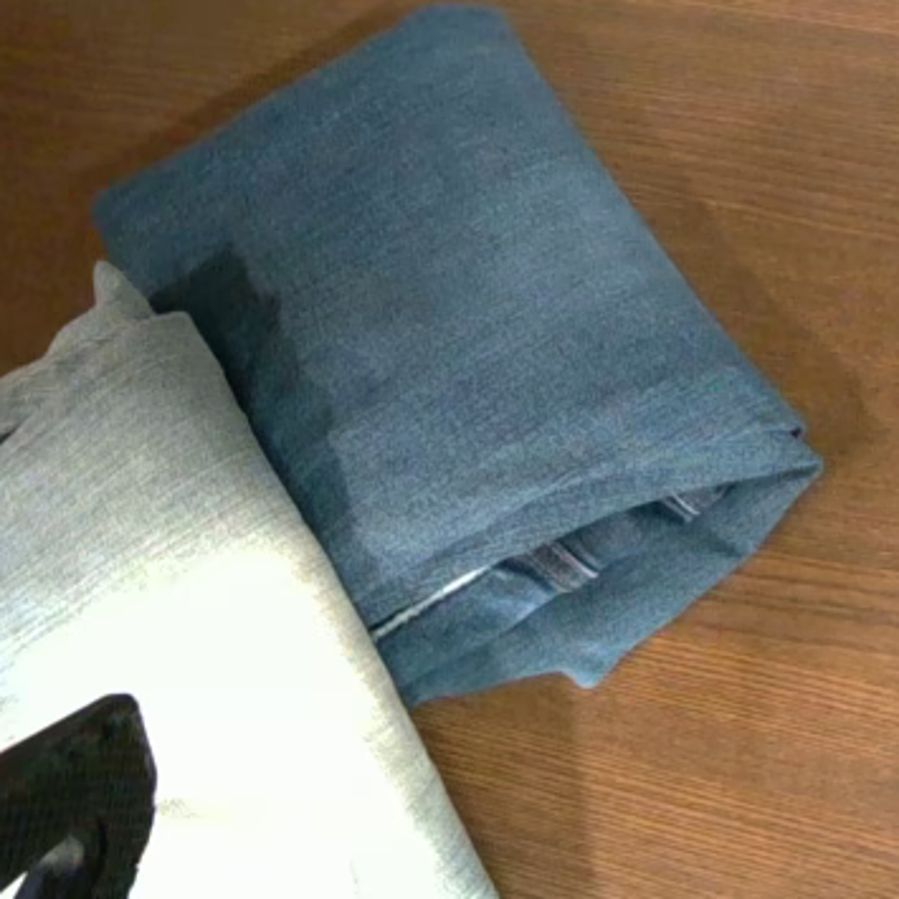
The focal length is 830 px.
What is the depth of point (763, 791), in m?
0.283
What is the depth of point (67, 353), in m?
0.255
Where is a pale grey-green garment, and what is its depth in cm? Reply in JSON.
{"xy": [112, 568], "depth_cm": 25.0}
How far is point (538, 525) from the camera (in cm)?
26.1
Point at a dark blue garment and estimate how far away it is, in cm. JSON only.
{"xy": [535, 446], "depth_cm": 26.4}
